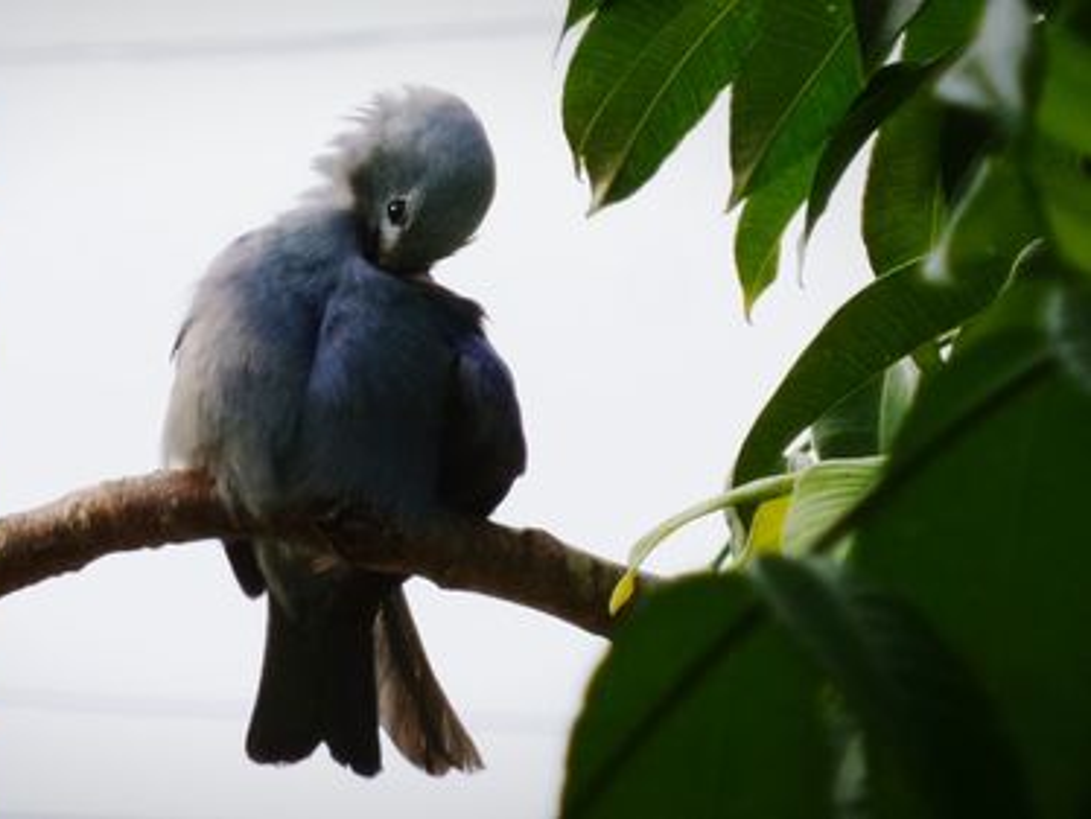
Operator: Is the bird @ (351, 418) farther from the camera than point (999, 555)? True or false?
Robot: True.
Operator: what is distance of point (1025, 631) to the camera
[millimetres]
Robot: About 384 millimetres.
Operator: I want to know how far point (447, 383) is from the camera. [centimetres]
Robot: Roughly 74.5 centimetres.
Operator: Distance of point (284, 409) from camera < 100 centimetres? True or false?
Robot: True.
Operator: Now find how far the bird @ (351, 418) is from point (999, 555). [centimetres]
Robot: Estimated: 35.6 centimetres.
